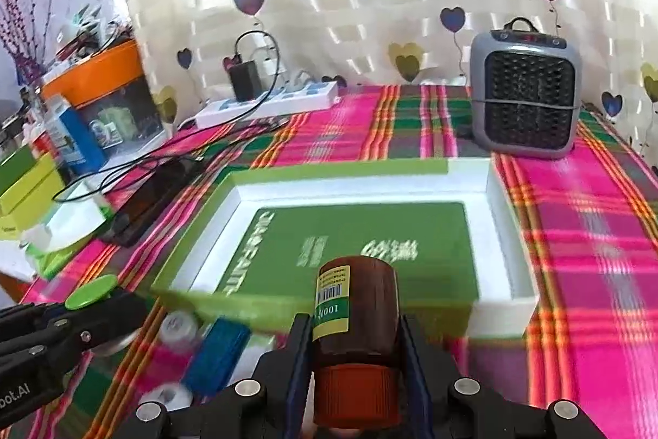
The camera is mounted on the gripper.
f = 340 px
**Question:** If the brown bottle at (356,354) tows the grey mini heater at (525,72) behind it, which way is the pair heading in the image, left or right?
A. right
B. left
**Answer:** B. left

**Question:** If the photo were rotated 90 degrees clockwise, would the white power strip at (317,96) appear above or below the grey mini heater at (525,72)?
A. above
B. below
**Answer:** A. above

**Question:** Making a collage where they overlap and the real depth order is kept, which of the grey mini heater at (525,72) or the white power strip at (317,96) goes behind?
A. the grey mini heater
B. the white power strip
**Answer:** B. the white power strip

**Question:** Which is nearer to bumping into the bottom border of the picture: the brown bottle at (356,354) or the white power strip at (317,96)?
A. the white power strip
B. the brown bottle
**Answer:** B. the brown bottle

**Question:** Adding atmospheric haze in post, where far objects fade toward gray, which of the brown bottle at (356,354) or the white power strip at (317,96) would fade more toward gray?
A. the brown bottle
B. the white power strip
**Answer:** B. the white power strip

